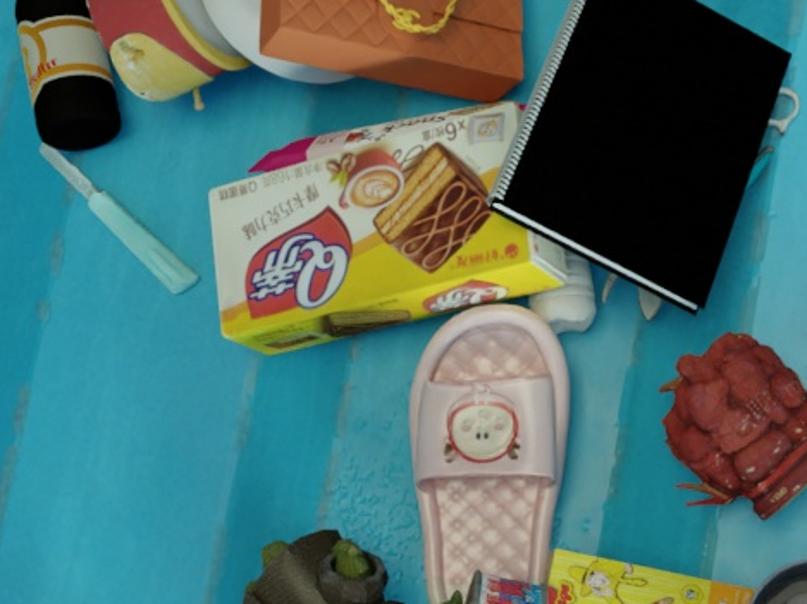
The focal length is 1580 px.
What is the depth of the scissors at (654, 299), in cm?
104.0
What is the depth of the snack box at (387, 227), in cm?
104.3
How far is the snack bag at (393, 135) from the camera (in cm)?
107.8
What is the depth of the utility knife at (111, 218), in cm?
113.6
